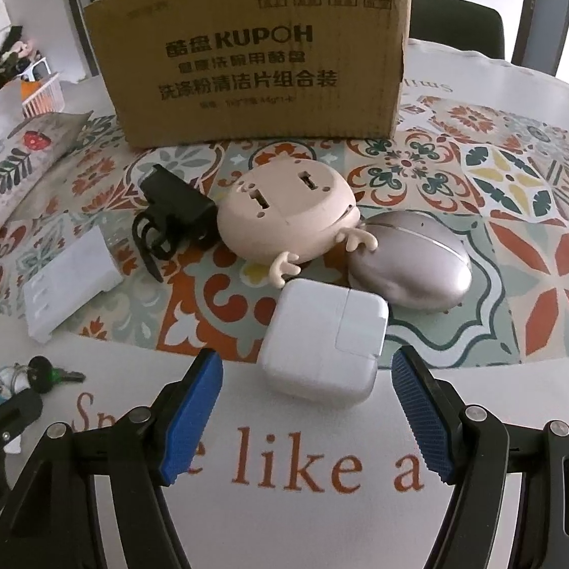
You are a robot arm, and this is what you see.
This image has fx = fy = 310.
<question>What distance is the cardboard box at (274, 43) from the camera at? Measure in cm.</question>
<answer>16 centimetres</answer>
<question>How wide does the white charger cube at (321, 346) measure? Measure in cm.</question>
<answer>4 centimetres</answer>
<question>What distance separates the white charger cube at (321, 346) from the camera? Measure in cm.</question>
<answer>11 centimetres</answer>
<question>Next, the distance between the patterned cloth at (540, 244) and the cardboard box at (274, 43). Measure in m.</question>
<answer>0.22 metres</answer>
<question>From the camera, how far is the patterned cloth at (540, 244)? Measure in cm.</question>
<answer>17 centimetres</answer>
